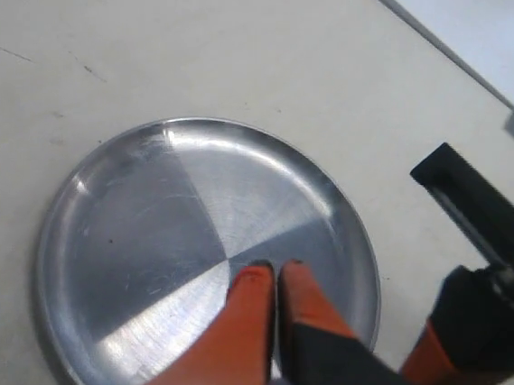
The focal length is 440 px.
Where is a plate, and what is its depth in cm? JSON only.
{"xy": [182, 200], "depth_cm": 36.0}
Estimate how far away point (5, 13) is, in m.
0.399
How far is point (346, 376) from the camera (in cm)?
6.7
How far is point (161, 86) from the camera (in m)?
0.423
